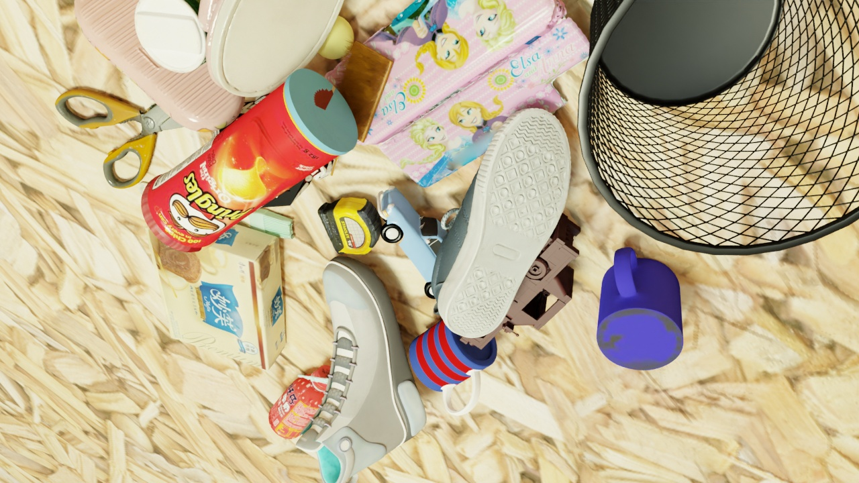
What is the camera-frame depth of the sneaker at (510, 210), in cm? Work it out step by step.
Opposite edges: (553, 114), (452, 332)
True span parallel to the image plane ≈ 23.5 cm
Span in pixels = sqrt((553 - 452)^2 + (332 - 114)^2) = 240 px
Focal length ≈ 620 px
Distance = focal length * true span / span in pixels = 620 * 23.5 / 240 = 60.7 cm
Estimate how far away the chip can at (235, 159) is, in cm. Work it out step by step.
Opposite edges: (155, 236), (342, 95)
True span parallel to the image plane ≈ 22.0 cm
Span in pixels = sqrt((342 - 155)^2 + (236 - 95)^2) = 234 px
Distance = focal length * true span / span in pixels = 620 * 22.0 / 234 = 58.3 cm
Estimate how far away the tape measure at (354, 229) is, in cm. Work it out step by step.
Opposite edges: (322, 223), (382, 223)
True span parallel to the image plane ≈ 6.7 cm
Span in pixels = 382 - 322 = 60 px
Distance = focal length * true span / span in pixels = 620 * 6.7 / 60 = 69.2 cm
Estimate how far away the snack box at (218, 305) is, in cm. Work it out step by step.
Opposite edges: (238, 224), (238, 360)
True span parallel to the image plane ≈ 17.7 cm
Span in pixels = 360 - 224 = 136 px
Distance = focal length * true span / span in pixels = 620 * 17.7 / 136 = 80.7 cm
